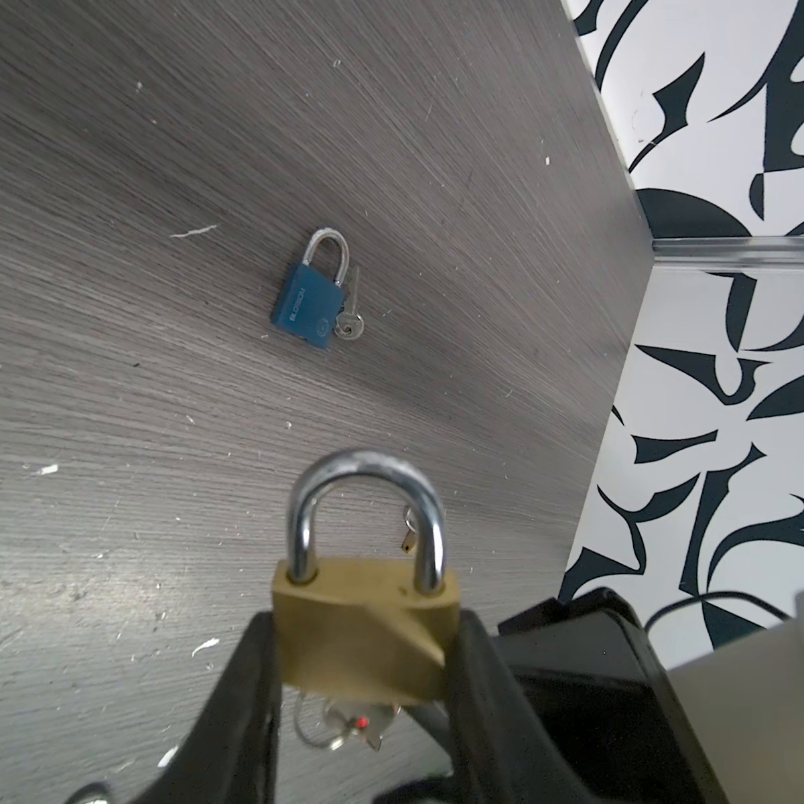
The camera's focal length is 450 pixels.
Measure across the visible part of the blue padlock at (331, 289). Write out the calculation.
Physical size ≈ 5.7 cm
Edges: (307, 340), (348, 256)
Apparent size = √((348 − 307)² + (340 − 256)²) = 93 px
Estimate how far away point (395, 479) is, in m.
0.075
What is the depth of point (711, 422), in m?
0.665
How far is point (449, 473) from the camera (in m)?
0.408
